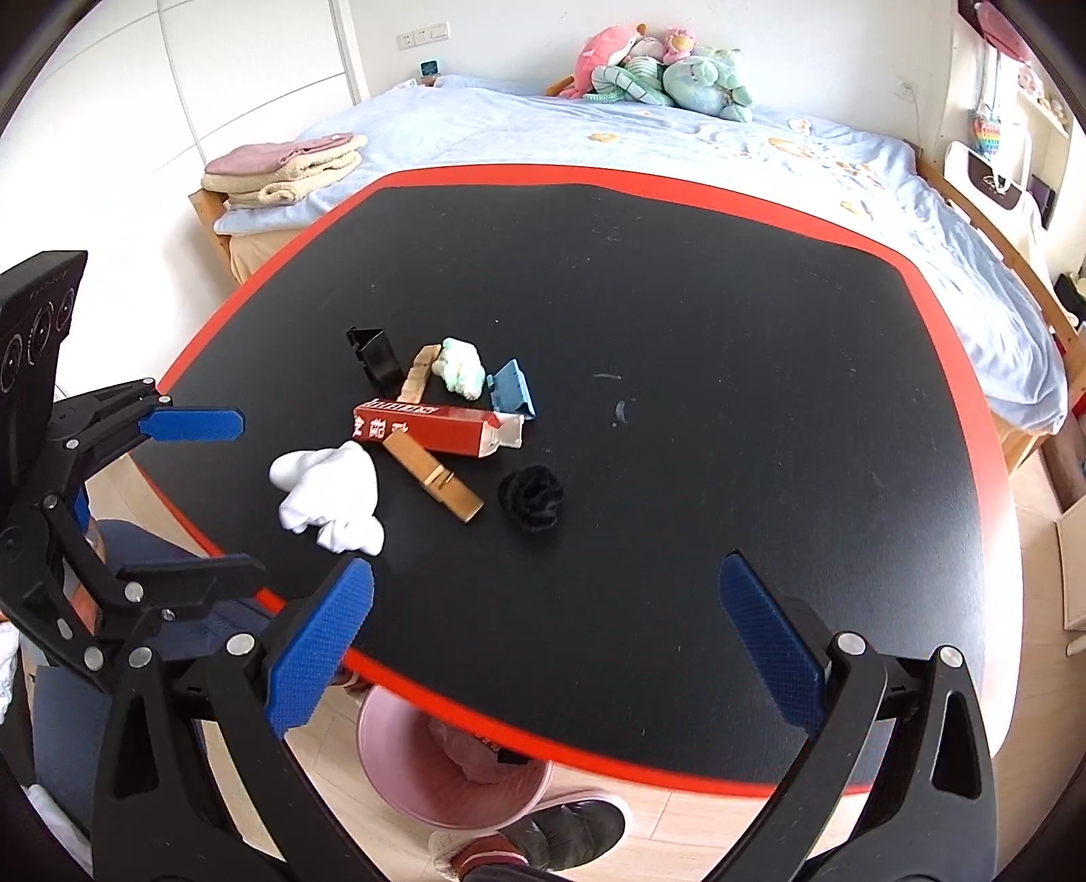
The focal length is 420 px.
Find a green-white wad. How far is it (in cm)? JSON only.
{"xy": [461, 366], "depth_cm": 22.1}
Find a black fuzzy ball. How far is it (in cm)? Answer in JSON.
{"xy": [533, 499], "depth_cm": 17.1}
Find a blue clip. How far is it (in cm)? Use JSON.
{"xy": [513, 390], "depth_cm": 21.4}
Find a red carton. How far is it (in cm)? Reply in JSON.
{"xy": [434, 427], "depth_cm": 20.2}
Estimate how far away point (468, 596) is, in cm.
16.6
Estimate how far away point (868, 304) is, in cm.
26.0
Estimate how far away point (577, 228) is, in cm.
33.1
